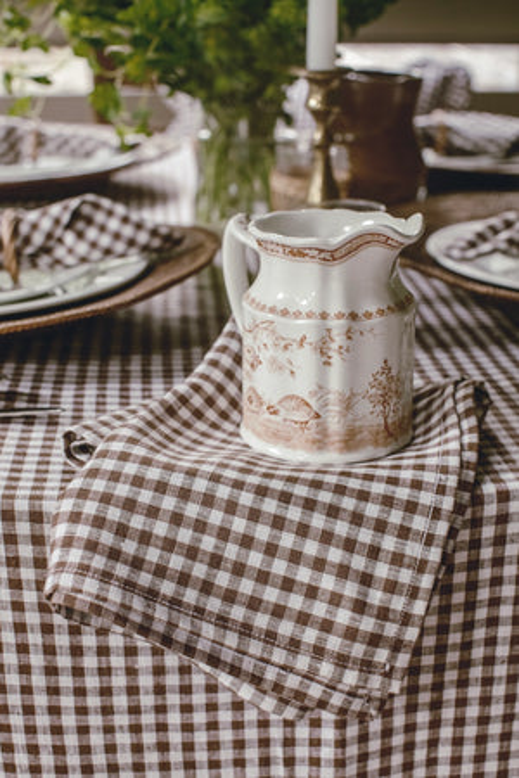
sensor-to-folded linen napkin located at <263, 542> distance ... 84 cm
the folded linen napkin located at <263, 542> breadth ... 23 cm
the ceramic pitcher longest dimension ... 15 cm
the ceramic pitcher span across ... 10 cm
the pitcher handle estimated length ... 7 cm
max dimension of the pitcher rim ... 10 cm
the ceramic pitcher camera depth ... 86 cm
farther of the brass candlestick and the pitcher rim ... the brass candlestick
